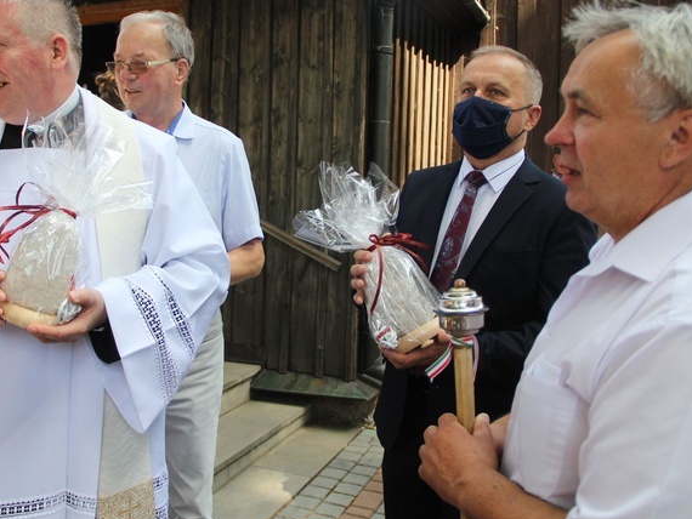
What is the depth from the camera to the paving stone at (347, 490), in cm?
432.4
